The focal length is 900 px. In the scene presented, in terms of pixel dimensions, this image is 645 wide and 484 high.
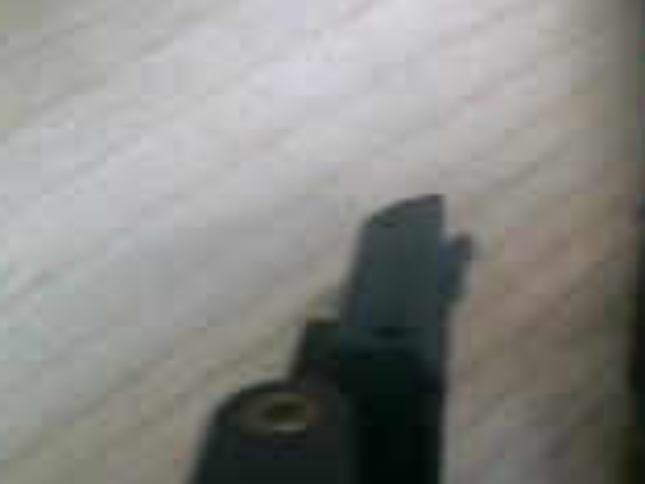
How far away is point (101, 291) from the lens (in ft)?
0.342

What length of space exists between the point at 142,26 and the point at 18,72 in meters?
0.015

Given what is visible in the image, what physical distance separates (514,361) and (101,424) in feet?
0.163

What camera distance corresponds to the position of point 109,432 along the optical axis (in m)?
0.101

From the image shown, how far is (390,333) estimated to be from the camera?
7.5 centimetres

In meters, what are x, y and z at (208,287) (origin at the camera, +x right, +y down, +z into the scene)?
(-0.013, 0.005, 0.107)

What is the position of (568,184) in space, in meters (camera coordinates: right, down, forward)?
(0.034, -0.008, 0.119)

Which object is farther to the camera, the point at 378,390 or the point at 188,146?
the point at 188,146

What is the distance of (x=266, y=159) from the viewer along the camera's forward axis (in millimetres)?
111

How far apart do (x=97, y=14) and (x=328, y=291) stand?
42mm

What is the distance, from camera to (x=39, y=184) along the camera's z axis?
0.105 m

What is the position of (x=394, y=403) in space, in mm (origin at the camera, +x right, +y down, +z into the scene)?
(6, 13, 74)

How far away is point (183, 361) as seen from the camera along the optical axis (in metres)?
0.104

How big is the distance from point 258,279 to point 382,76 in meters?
0.031

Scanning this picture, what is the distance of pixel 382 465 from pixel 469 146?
0.054m

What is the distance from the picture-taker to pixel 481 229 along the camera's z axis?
0.115 m

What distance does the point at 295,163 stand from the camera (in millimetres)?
112

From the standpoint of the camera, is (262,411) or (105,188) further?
(105,188)

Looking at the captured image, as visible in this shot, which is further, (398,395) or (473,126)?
(473,126)

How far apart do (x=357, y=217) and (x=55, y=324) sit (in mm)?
36

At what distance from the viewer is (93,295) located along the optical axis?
4.09 inches
